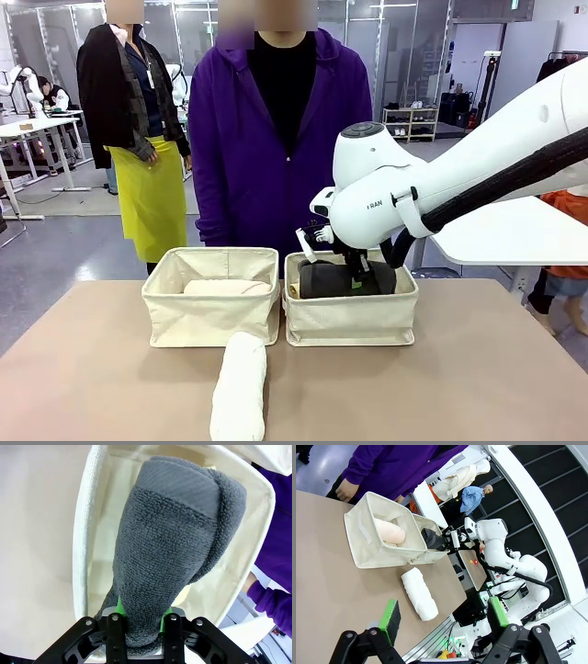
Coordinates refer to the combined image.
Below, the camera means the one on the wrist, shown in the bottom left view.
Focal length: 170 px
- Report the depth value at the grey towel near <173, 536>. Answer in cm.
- 8.9cm
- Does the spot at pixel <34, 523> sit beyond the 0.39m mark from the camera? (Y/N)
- N
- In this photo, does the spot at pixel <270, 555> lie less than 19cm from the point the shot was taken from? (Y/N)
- N
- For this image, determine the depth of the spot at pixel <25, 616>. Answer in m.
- 0.270m
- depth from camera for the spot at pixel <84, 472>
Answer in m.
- 0.096m
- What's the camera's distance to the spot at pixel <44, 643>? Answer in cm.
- 32.6cm
